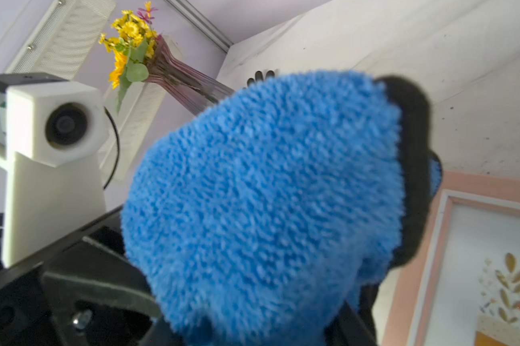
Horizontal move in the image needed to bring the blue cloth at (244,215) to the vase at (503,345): right.
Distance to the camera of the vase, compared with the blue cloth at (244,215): farther.
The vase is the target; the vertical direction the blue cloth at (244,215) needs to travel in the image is down.
